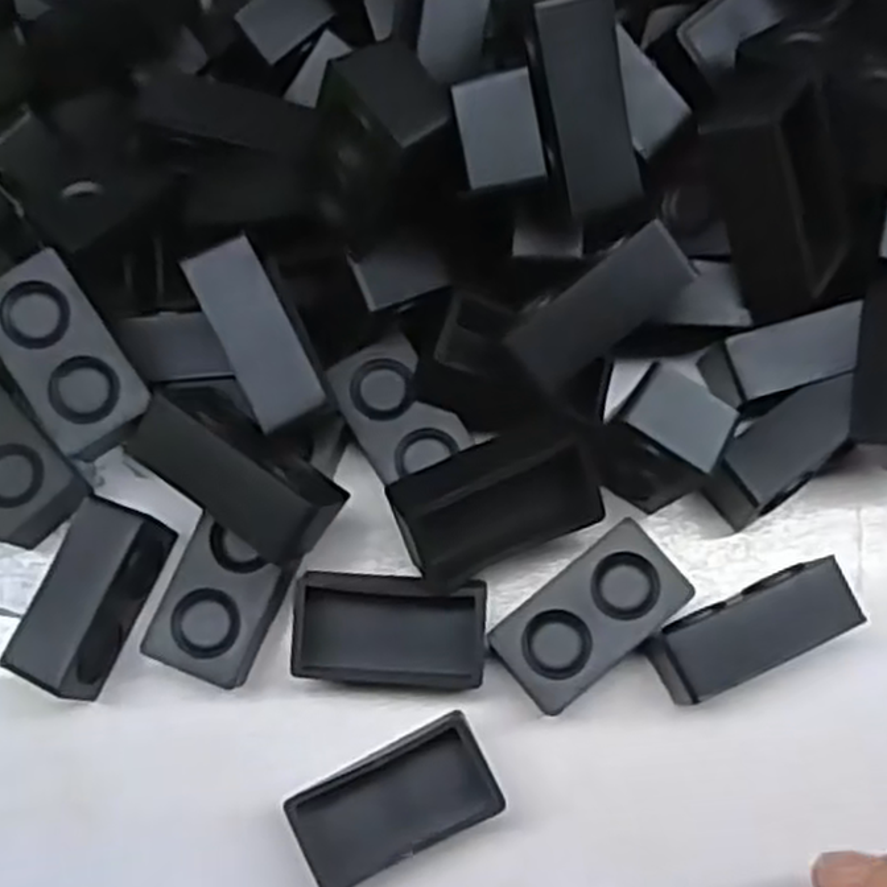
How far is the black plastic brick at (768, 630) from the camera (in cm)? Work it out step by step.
Opposite edges: (658, 674), (847, 581)
Actual size: about 4.6 cm
Size in the image = sqrt((847 - 658)^2 + (674 - 581)^2) = 211 px
Focal length: about 1000 px
Distance from the camera = focal length * actual size / size in the image = 1000 * 4.6 / 211 = 21.8 cm
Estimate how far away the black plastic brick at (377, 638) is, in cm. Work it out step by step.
Opposite edges: (293, 626), (484, 637)
Actual size: about 4.3 cm
Size in the image = sqrt((484 - 293)^2 + (637 - 626)^2) = 191 px
Distance from the camera = focal length * actual size / size in the image = 1000 * 4.3 / 191 = 22.5 cm
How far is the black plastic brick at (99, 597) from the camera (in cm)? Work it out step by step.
Opposite edges: (135, 511), (44, 689)
Actual size: about 4.5 cm
Size in the image = sqrt((135 - 44)^2 + (689 - 511)^2) = 200 px
Distance from the camera = focal length * actual size / size in the image = 1000 * 4.5 / 200 = 22.5 cm
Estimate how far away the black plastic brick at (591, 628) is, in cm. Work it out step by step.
Opposite edges: (514, 678), (664, 553)
Actual size: about 4.4 cm
Size in the image = sqrt((664 - 514)^2 + (678 - 553)^2) = 195 px
Distance from the camera = focal length * actual size / size in the image = 1000 * 4.4 / 195 = 22.6 cm
